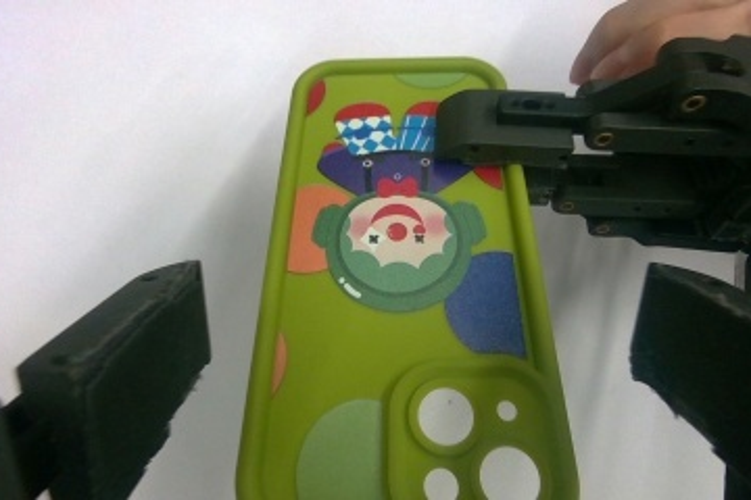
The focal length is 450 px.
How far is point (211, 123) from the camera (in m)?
0.240
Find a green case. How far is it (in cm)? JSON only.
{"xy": [405, 398], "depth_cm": 11.0}
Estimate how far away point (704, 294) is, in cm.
7.3
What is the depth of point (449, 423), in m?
0.108
